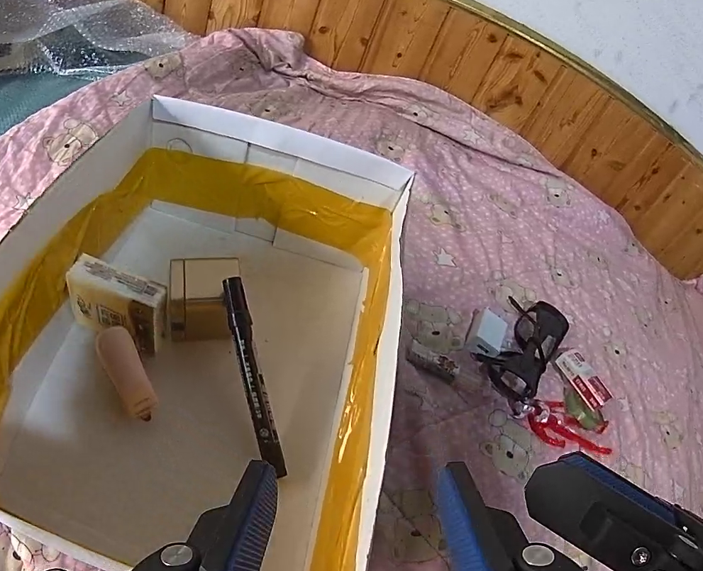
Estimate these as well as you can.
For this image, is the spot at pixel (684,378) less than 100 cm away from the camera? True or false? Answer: true
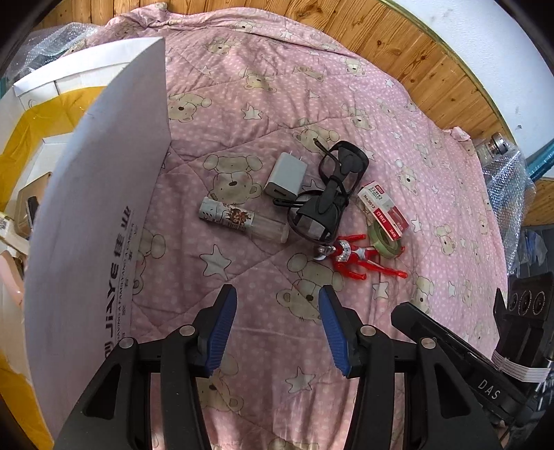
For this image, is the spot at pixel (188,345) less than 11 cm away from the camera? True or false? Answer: true
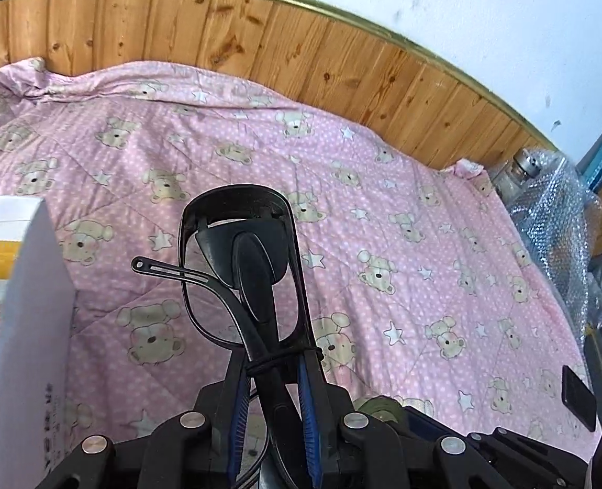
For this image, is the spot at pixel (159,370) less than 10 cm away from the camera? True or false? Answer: false
